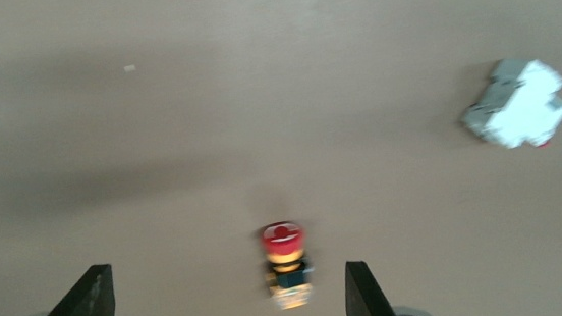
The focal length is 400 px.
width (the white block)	7.5 cm.
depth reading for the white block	36.8 cm.
